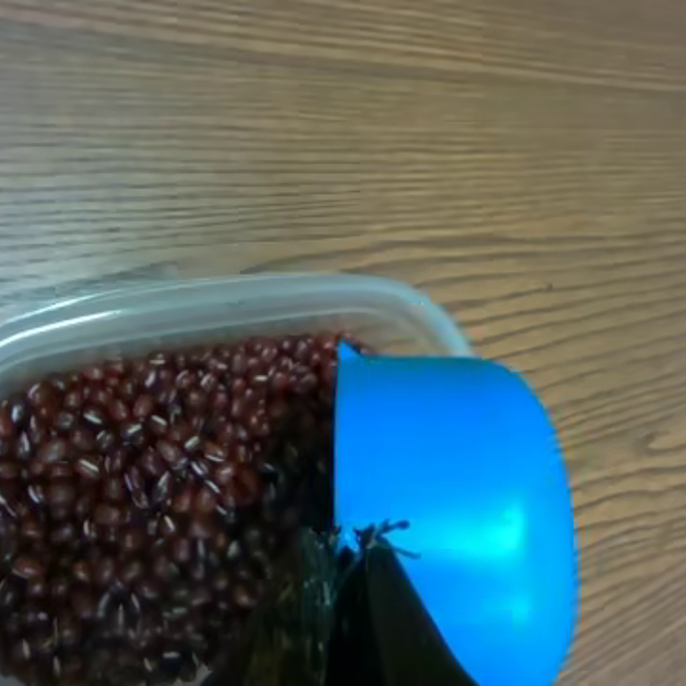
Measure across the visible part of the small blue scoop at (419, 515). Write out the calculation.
Physical size ~ 4.0 cm
Opposite edges: (336, 515), (570, 515)
Apparent size = 570 - 336 = 234 px
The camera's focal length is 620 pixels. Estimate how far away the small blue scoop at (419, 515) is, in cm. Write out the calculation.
Distance from the camera = focal length * physical size / apparent size = 620 * 4.0 / 234 = 10.6 cm
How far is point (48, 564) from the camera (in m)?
0.158
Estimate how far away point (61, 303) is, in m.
0.209
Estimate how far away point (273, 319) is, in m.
0.184
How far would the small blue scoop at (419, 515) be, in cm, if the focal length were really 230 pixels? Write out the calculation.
Distance from the camera = focal length * physical size / apparent size = 230 * 4.0 / 234 = 3.9 cm
